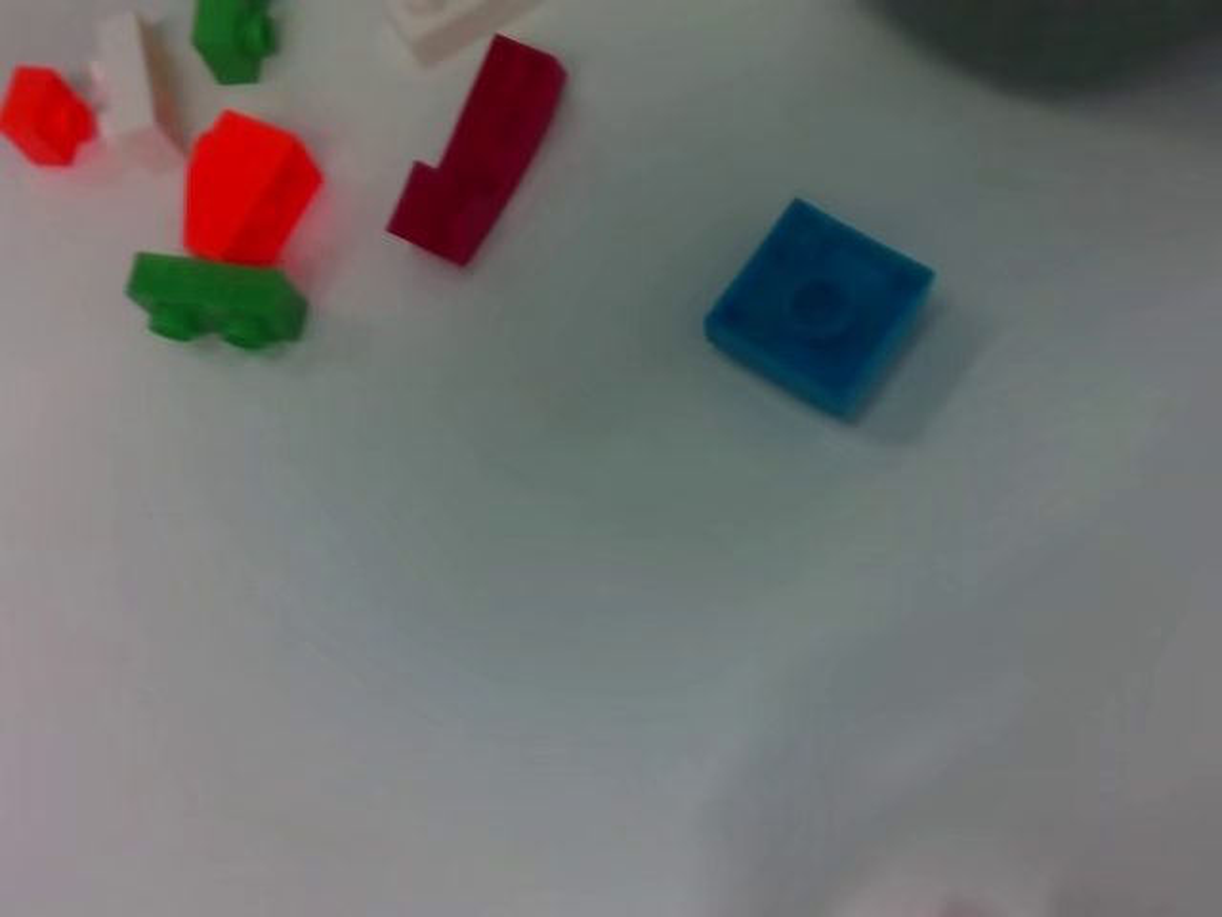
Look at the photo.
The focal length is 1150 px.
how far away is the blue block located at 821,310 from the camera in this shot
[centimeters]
Around 22.0 centimeters.
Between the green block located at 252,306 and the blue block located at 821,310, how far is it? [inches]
That's roughly 4.5 inches.
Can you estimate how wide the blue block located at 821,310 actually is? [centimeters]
Around 3.3 centimeters, I'd say.
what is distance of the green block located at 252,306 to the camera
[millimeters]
It's about 234 millimeters away.
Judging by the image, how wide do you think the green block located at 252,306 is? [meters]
About 0.015 meters across.
